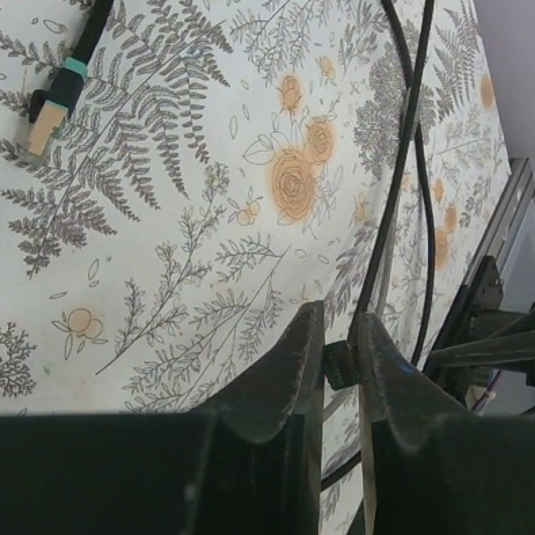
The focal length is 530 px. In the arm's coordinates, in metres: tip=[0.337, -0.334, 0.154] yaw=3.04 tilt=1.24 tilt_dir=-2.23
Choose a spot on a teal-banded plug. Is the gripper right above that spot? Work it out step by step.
Teal-banded plug: pixel (52, 106)
Where the gripper would land: (83, 306)
Error right in the image: about -0.024 m
Error up in the image: about 0.076 m
Image right, in the arm's axes = (cos(yaw), sin(yaw)) = (cos(3.04), sin(3.04)) = (-0.995, 0.101)
Image up, in the arm's axes = (-sin(yaw), cos(yaw)) = (-0.101, -0.995)
Move = error right * image right + error up * image up = -0.024 * (-0.995, 0.101) + 0.076 * (-0.101, -0.995) = (0.016, -0.078) m
Target = tip + move = (0.337, -0.334) + (0.016, -0.078) = (0.353, -0.412) m
Length of the move = sqrt(0.016^2 + (-0.078)^2) = 0.080 m
Lined up (within 0.02 m)? 0.080 >= 0.02, so no
